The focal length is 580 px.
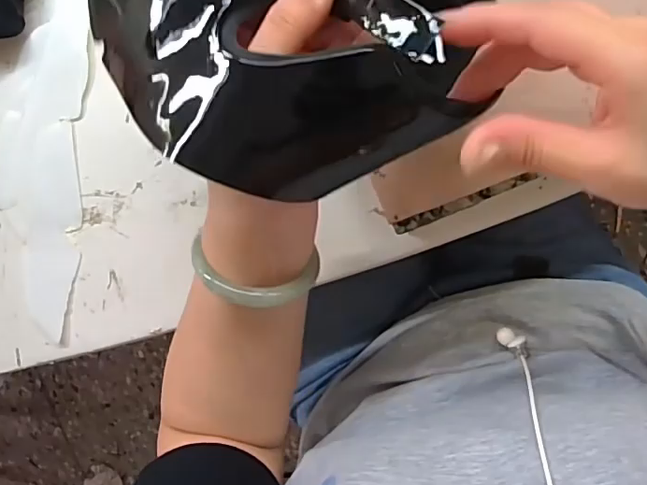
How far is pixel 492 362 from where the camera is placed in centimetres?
36.1

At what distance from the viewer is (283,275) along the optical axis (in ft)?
0.977

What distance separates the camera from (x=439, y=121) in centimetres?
23.6

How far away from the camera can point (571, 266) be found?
1.398 feet

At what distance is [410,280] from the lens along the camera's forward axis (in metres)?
0.491

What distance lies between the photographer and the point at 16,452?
142.0 centimetres

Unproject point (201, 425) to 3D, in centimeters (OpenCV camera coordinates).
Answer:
(-7.9, 11.6, 34.5)

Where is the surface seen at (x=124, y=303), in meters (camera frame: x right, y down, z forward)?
(-0.154, 0.052, 0.427)

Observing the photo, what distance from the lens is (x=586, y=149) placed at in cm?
19.2

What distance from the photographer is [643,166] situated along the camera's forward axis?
187 millimetres

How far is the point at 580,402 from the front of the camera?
0.280 metres
